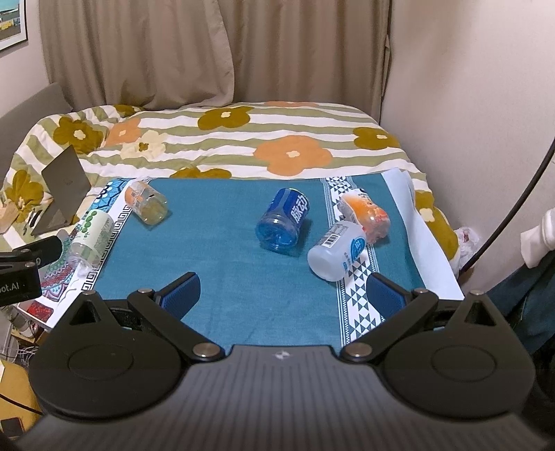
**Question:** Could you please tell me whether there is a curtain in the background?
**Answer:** Yes, there is.

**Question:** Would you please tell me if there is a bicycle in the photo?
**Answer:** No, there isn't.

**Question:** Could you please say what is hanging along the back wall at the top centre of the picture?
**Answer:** It is a greyish-brown curtain.

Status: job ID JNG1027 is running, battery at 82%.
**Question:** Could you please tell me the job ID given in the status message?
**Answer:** JNG1027

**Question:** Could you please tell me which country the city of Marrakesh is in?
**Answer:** Marrakesh is in Morocco.

**Question:** Please verify whether the lens is less than 20 centimeters from the blue cup at [283, 220]. Return JSON.
**Answer:** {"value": false}

